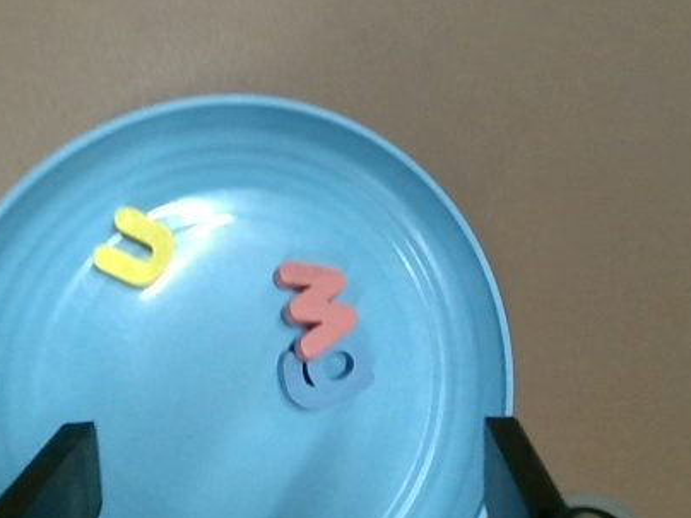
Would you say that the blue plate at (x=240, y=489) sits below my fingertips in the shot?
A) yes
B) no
A
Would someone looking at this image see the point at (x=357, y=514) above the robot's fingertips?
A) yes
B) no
B
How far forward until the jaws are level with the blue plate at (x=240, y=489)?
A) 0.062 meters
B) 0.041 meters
A
